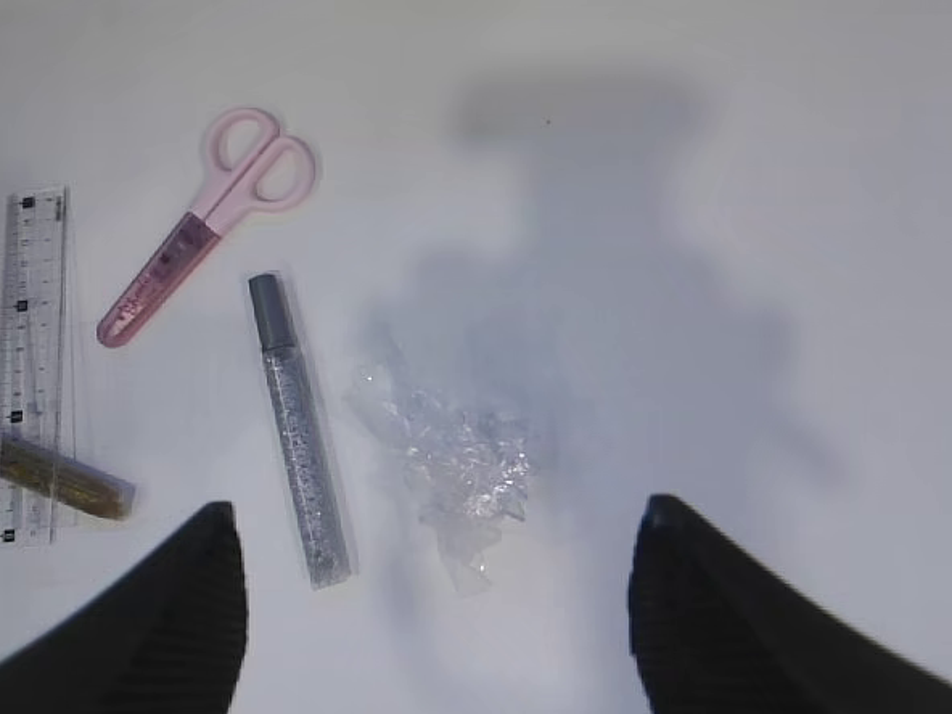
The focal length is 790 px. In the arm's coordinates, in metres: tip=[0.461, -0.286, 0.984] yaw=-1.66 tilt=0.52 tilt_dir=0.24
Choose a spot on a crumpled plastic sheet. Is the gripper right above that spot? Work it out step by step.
Crumpled plastic sheet: pixel (454, 459)
Going straight down, the gripper lands at: (512, 448)
Offset right in the picture ≈ -0.024 m
Offset up in the picture ≈ -0.004 m
Picture right, in the arm's axes = (cos(yaw), sin(yaw)) = (cos(-1.66), sin(-1.66)) = (-0.089, -0.996)
Picture up, in the arm's axes = (-sin(yaw), cos(yaw)) = (0.996, -0.089)
Move = offset right · picture right + offset up · picture up = -0.024 · (-0.089, -0.996) + (-0.004) · (0.996, -0.089) = (-0.002, 0.024) m
New position = tip + move = (0.461, -0.286) + (-0.002, 0.024) = (0.459, -0.262) m
Distance to move = √((-0.002)² + 0.024²) = 0.024 m
Lined up (within 0.02 m)? 0.024 ≥ 0.02, so no
